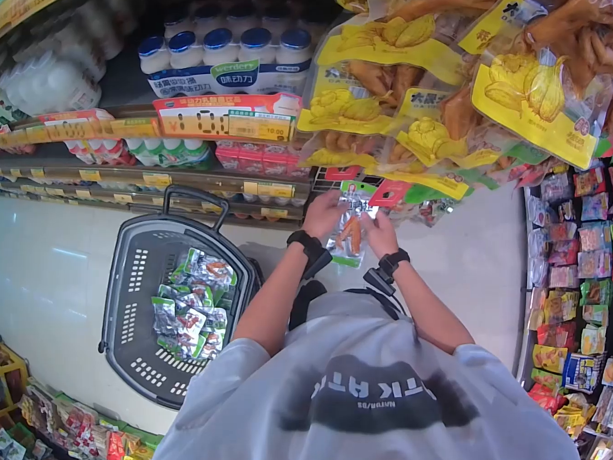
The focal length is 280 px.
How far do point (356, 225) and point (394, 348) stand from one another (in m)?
0.299

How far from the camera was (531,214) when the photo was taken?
136.8cm

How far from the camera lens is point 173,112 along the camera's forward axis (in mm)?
315

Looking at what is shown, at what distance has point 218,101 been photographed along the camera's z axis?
0.304 metres

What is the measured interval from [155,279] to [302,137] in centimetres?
72.3

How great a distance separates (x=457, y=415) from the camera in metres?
0.197

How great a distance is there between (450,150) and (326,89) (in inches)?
5.60

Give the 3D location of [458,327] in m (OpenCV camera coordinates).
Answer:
(0.239, 0.161, 0.380)

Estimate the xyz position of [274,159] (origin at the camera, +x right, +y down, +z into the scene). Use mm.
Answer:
(-64, -139, 542)

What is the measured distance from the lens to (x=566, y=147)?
158mm

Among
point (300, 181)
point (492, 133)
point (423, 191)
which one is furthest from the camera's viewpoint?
point (300, 181)

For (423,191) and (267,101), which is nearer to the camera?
(267,101)

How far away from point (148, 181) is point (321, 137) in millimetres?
511

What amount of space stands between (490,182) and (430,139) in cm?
26.2

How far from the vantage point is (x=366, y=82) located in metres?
0.222

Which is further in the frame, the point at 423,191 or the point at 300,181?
the point at 300,181

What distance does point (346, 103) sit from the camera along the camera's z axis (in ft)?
0.826

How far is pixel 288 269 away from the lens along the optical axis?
444mm

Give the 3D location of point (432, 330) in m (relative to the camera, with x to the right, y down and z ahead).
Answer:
(0.195, 0.161, 0.389)

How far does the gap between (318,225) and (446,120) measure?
31.3cm

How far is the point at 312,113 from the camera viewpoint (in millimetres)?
264

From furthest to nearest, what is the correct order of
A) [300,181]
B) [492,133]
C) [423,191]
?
[300,181]
[423,191]
[492,133]
